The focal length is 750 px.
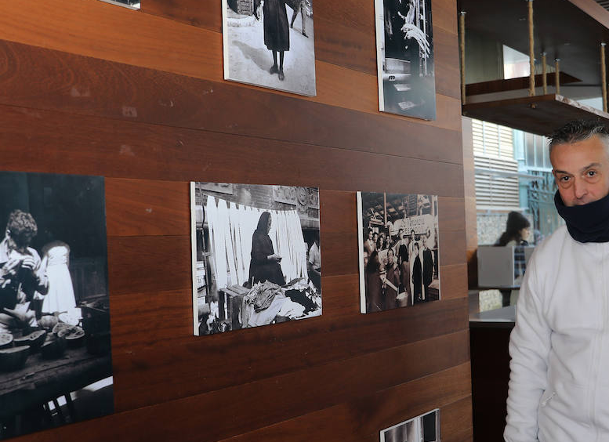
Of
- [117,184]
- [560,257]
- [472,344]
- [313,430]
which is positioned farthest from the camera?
[472,344]

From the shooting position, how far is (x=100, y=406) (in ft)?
4.61

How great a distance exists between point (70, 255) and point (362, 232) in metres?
0.90

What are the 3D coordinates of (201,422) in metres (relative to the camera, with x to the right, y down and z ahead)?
(-0.21, 0.42, 1.61)

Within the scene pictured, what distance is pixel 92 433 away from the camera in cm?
140

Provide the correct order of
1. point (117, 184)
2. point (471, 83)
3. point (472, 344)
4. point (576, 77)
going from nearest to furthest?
point (117, 184)
point (472, 344)
point (471, 83)
point (576, 77)

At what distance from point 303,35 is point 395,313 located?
33.4 inches

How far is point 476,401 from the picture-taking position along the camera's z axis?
11.2 ft

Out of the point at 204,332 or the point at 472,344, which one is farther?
the point at 472,344

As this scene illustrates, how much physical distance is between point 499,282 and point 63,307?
3491 millimetres

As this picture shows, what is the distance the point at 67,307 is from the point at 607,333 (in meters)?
1.50

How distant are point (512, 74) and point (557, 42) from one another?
755 millimetres

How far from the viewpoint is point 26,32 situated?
133 cm

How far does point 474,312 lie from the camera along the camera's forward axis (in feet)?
12.7

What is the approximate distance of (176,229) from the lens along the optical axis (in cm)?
157

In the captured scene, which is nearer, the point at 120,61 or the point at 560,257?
the point at 120,61

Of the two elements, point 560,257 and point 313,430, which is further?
point 560,257

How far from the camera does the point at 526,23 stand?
155 inches

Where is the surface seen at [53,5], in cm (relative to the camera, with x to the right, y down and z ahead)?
(-43, -37, 137)

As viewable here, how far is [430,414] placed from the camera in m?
2.33

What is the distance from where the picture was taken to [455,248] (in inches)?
100

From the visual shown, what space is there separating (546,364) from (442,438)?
418mm

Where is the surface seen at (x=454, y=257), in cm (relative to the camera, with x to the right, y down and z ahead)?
(51, 13, 254)
